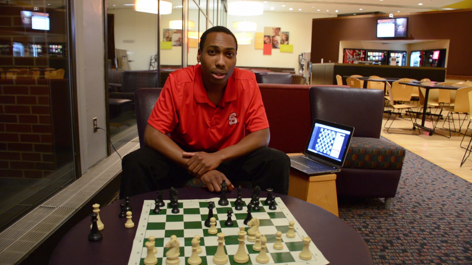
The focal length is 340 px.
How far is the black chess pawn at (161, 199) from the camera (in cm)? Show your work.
Edge pixels: (159, 190), (162, 207)
True span ≈ 5.9 cm
Span in the image = √((162 − 159)² + (207 − 190)²) = 17 px
Depth = focal length × true span / span in the image = 340 × 5.9 / 17 = 118.0 cm
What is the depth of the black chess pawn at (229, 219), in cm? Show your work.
Edge pixels: (229, 210), (229, 226)
True span ≈ 5.3 cm
Span in the image = 226 − 210 = 16 px
Depth = focal length × true span / span in the image = 340 × 5.3 / 16 = 112.6 cm
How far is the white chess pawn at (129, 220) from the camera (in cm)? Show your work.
Edge pixels: (129, 211), (129, 228)
True span ≈ 5.3 cm
Span in the image = 228 − 211 = 17 px
Depth = focal length × true span / span in the image = 340 × 5.3 / 17 = 106.0 cm
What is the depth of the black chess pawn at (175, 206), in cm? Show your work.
Edge pixels: (175, 198), (175, 213)
True span ≈ 5.2 cm
Span in the image = 213 − 198 = 15 px
Depth = focal length × true span / span in the image = 340 × 5.2 / 15 = 117.9 cm
